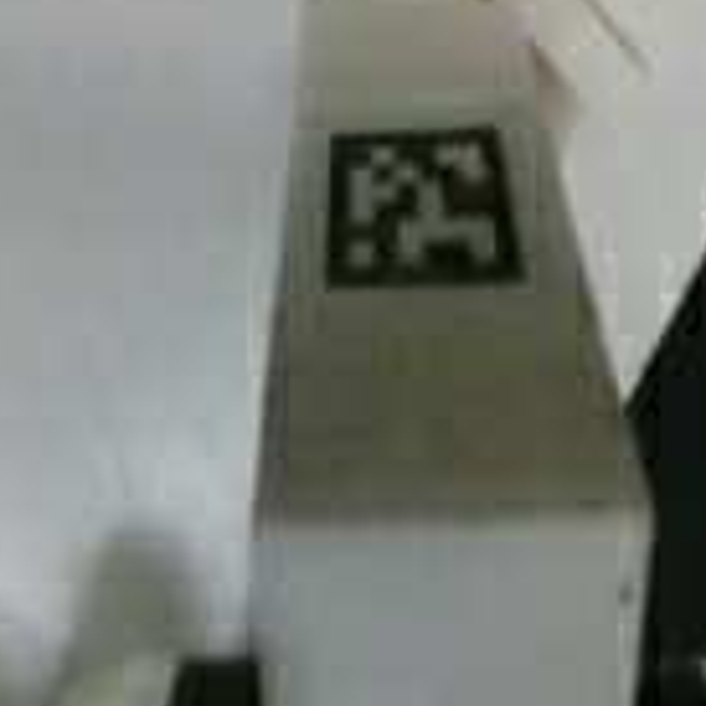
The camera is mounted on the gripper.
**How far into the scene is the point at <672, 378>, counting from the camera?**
17.6 cm

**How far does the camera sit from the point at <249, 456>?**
17.3 cm

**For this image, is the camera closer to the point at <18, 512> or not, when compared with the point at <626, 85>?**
No

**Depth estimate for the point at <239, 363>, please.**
16.7 cm

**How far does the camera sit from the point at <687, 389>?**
17.7 cm

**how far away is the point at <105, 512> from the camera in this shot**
17.6 cm

